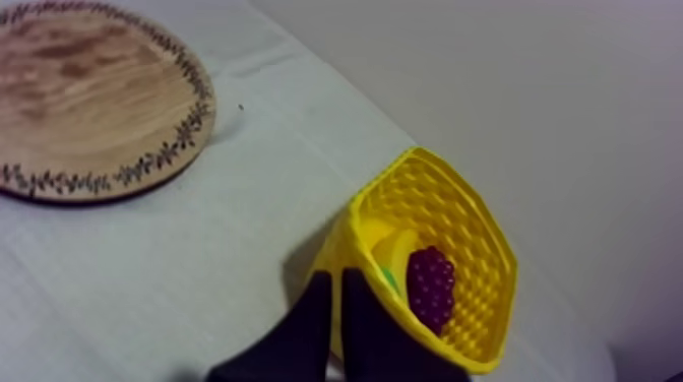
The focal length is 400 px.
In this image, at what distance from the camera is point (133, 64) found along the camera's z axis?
363 millimetres

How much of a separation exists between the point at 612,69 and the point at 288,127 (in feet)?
1.660

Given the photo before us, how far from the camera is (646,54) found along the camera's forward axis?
1.563 ft

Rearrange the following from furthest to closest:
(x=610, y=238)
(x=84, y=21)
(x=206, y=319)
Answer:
(x=610, y=238) > (x=84, y=21) > (x=206, y=319)

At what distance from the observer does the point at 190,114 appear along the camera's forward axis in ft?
1.193

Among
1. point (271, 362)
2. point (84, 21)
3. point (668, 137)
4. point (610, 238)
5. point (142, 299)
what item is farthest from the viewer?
point (610, 238)

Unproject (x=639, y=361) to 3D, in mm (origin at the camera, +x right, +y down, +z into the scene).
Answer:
(703, 413, 715)

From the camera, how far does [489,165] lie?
637 mm

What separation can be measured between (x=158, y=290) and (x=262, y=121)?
0.805ft

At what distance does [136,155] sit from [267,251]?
5.58 inches

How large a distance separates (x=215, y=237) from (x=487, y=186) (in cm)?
48.7

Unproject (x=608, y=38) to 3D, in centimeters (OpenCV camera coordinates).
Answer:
(40.0, -24.2, 48.9)

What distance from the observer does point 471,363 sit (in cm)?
26.1

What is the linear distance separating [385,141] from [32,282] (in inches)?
19.44

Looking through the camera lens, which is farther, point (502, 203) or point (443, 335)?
point (502, 203)

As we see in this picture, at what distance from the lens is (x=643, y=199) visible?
57.9 centimetres

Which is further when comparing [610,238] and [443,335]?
[610,238]

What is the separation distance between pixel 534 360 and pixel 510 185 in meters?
0.295

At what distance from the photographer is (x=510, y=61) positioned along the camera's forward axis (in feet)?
1.826

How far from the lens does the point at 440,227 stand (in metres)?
0.438

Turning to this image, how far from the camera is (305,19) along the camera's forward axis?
0.612 metres

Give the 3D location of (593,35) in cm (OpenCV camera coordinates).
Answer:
(37.3, -24.5, 49.6)
